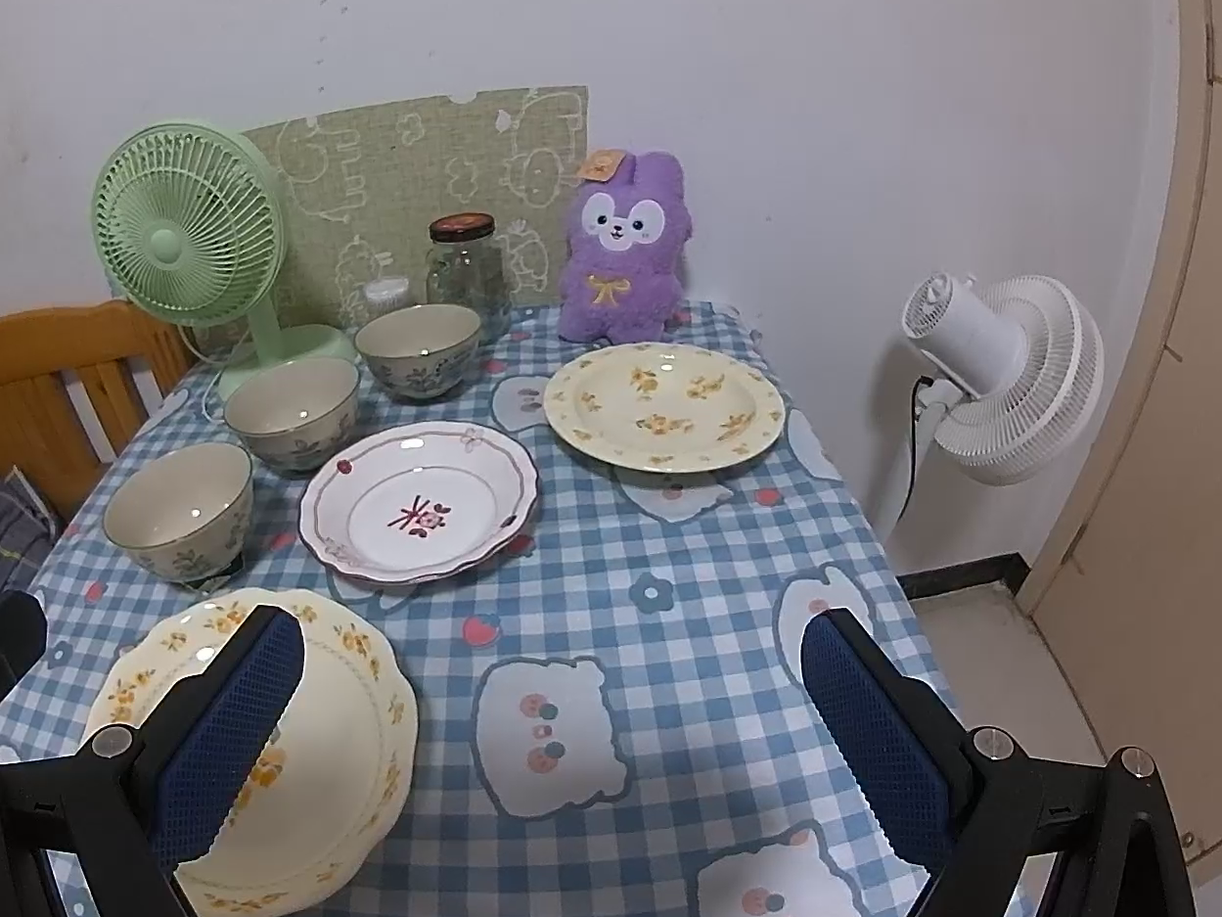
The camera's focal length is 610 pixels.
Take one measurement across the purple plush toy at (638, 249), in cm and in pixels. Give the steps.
Actual span ≈ 12.2 cm
Edges: (569, 240), (680, 255)
Span in pixels = √((680 - 569)² + (255 - 240)²) = 112 px
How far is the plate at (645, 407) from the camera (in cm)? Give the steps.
Actual span ≈ 20.4 cm
Edges: (544, 400), (784, 416)
Span in pixels = √((784 - 544)² + (416 - 400)²) = 241 px
Depth = focal length · actual span / span in pixels = 610 · 20.4 / 241 = 51.6 cm
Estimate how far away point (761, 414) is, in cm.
48.5
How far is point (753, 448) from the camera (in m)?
0.45
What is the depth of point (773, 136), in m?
0.63
